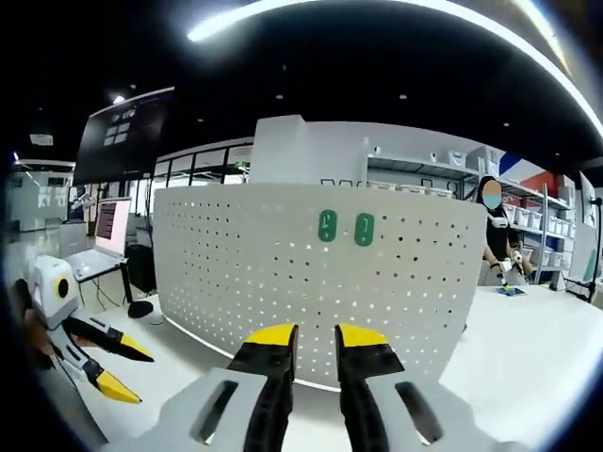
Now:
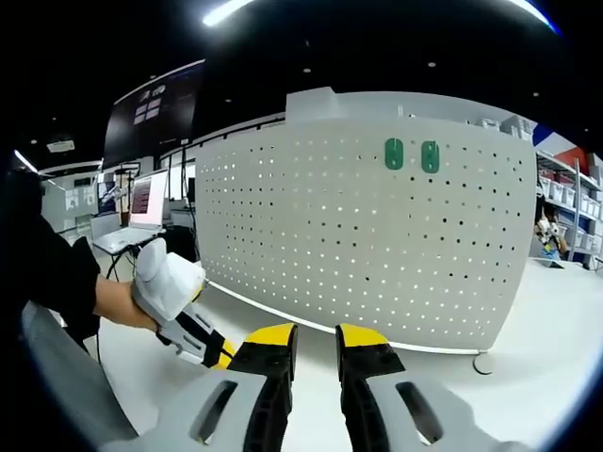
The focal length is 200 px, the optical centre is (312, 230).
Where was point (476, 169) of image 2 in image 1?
[412, 241]
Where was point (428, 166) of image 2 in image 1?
[361, 238]
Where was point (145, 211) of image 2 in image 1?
[109, 237]
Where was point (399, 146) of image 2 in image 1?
[334, 218]
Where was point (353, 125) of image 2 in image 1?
[292, 194]
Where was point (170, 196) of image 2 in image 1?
[136, 211]
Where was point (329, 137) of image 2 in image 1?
[269, 203]
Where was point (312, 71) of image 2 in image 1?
[284, 97]
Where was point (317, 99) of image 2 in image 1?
[286, 127]
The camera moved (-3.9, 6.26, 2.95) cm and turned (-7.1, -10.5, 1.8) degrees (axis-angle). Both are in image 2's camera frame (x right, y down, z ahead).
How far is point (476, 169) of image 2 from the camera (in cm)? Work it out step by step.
In image 1: (412, 241)
Lens distortion: too large to triangulate
Depth ~ 19.3 cm
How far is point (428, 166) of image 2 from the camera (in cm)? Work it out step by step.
In image 1: (361, 238)
Lens distortion: too large to triangulate
Depth ~ 22.5 cm
